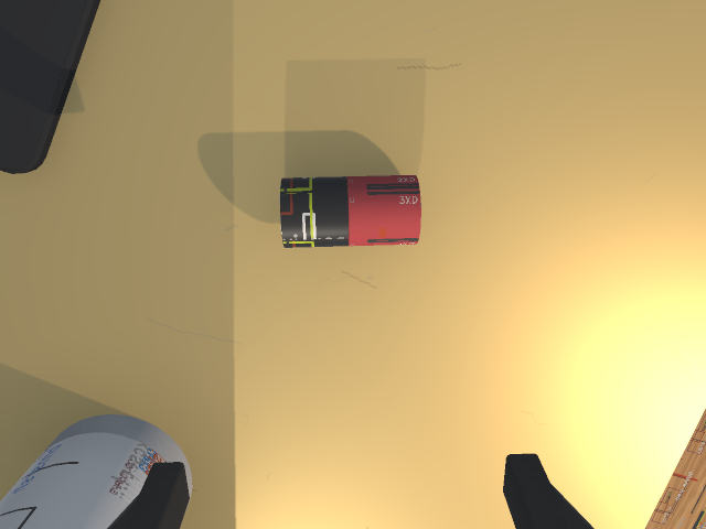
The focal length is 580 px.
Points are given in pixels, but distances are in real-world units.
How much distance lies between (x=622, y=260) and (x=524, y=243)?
42mm

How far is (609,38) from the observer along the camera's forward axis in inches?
8.55

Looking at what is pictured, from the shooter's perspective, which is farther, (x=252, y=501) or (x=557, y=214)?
(x=252, y=501)

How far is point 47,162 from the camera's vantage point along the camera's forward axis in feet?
0.72

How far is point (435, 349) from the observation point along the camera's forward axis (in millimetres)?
244

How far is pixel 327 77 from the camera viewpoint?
0.709 feet

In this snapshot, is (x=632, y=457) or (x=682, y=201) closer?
(x=682, y=201)

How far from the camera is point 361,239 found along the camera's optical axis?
8.22 inches

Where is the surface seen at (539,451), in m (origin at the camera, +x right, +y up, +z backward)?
(0.084, -0.084, -0.258)

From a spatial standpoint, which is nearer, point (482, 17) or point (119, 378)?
point (482, 17)

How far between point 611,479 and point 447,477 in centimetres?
7.6

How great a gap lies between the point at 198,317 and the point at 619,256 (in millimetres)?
176

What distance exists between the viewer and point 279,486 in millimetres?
257

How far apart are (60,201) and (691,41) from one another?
0.25m

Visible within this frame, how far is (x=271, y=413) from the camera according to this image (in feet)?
0.81

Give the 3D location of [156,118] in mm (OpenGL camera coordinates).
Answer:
(-74, 55, -217)

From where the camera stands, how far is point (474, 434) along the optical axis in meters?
0.26
